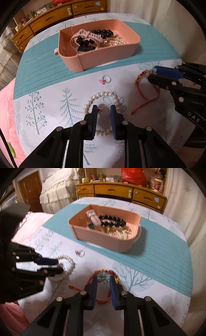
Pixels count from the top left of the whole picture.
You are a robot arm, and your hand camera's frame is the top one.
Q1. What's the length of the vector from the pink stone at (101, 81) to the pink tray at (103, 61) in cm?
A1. Just about 4.4cm.

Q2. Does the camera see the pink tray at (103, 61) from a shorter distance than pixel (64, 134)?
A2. No

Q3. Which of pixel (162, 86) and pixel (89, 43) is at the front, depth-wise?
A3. pixel (162, 86)

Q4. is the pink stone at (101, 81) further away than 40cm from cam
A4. No

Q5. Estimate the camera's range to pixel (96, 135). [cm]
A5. I'd say 12.1cm.

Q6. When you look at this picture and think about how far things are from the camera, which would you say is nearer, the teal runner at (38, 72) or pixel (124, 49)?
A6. Pixel (124, 49) is the nearer one.

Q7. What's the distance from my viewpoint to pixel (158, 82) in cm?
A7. Approximately 10.0cm.

